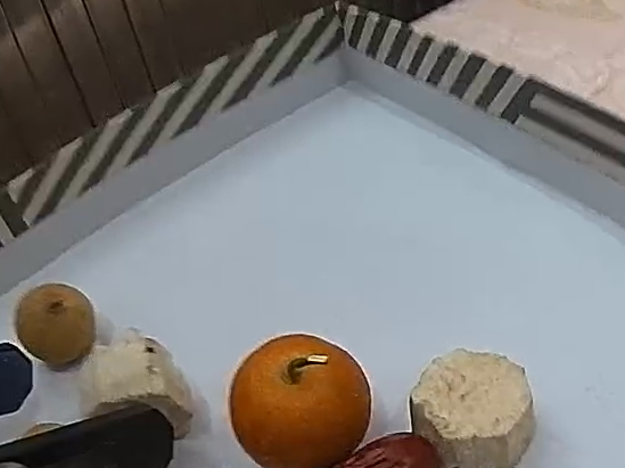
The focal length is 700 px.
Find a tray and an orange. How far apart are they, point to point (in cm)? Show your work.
Tray: pixel (354, 181), depth ≈ 23.6 cm
Orange: pixel (297, 392), depth ≈ 14.6 cm
Offset across the image ≈ 6.3 cm
Depth offset = 23.6 - 14.6 = 9.0 cm
Straight-line distance = √(offset across the image² + depth offset²) = √(6.3² + 9.0²) = 11.0 cm
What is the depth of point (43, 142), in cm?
36.1
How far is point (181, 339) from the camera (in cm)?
20.0
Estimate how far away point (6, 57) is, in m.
0.320
